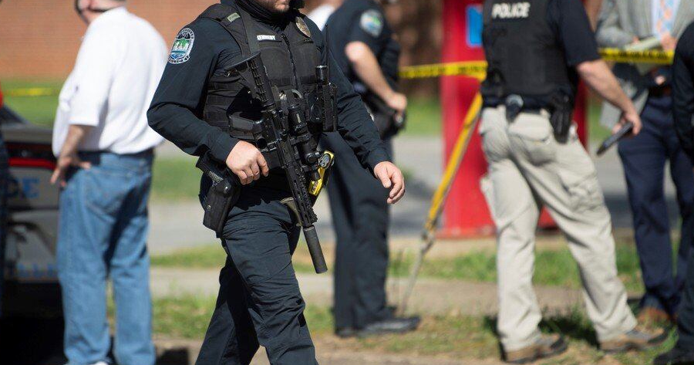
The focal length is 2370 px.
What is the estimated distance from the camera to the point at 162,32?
45.6 m

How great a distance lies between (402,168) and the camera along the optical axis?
2828 centimetres

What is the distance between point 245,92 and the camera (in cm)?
830

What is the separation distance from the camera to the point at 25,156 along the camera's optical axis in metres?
12.0

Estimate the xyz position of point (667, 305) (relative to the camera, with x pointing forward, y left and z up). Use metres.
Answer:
(12.71, -1.72, -0.66)

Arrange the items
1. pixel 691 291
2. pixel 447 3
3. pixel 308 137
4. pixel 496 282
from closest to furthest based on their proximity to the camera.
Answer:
pixel 308 137, pixel 691 291, pixel 496 282, pixel 447 3

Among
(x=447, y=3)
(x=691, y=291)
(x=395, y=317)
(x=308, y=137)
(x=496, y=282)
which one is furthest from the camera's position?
(x=447, y=3)

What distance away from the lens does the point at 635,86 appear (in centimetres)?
1274

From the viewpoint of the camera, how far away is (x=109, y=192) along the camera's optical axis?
37.0 ft

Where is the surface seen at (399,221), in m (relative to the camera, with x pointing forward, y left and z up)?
(21.26, -0.47, -0.35)

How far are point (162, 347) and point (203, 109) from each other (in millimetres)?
4681

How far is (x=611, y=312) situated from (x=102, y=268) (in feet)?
8.09

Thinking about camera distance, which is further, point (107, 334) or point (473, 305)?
point (473, 305)

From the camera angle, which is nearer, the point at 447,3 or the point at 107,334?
the point at 107,334

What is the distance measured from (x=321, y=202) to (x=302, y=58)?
15.7 metres

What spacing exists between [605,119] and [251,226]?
5.03 m

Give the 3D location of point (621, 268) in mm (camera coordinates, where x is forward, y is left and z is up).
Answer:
(15675, -1817, -566)

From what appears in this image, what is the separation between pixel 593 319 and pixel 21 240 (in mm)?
2855

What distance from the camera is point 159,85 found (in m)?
8.28

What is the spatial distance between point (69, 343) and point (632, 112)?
9.65ft

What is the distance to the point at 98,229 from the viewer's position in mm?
11323

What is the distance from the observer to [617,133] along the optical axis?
38.0ft
